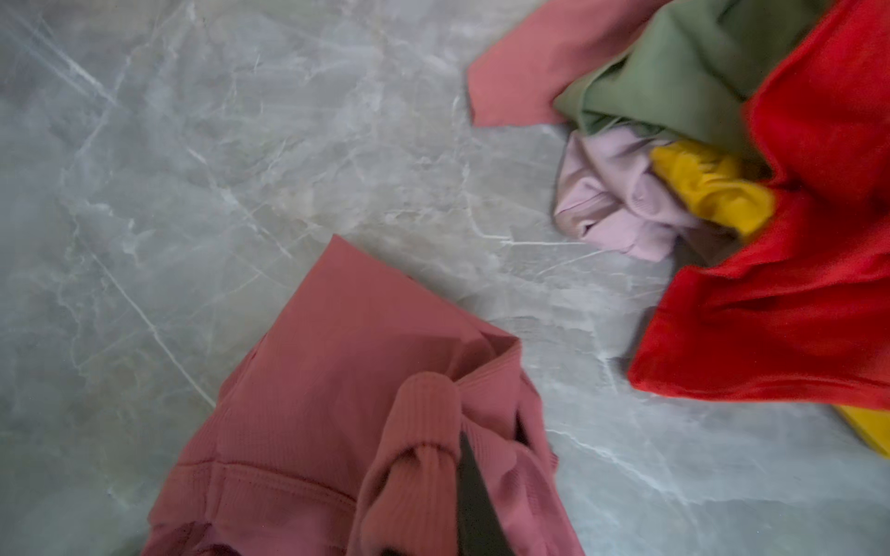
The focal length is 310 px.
(1) Is the robot hand farther left than the lilac cloth @ (612, 201)? Write 1 for yes and 0 for no.
Solution: 1
(2) In this photo, is the gripper on the left or the right side of the green cloth @ (674, 72)?
Solution: left
(3) Looking at this image, if the gripper moves 40 cm forward, will the fingertips travel beyond the green cloth @ (674, 72)? Write 1 for yes and 0 for no.
Solution: 1
(4) Which direction in the image, down or up, should the green cloth @ (674, 72) be moved toward the lilac cloth @ (612, 201)?
Solution: down
